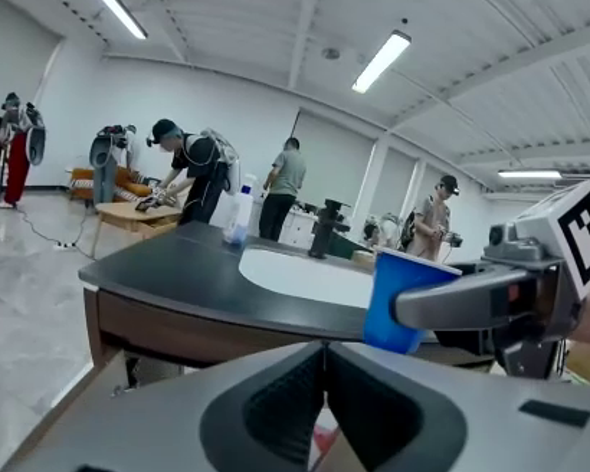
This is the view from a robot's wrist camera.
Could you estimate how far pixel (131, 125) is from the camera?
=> 315 cm
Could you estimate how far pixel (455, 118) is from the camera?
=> 261 cm
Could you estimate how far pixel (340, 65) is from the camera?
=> 255 cm
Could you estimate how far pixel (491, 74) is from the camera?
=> 141 cm
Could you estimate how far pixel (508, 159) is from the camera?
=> 256 cm
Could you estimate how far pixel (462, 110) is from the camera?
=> 231 cm
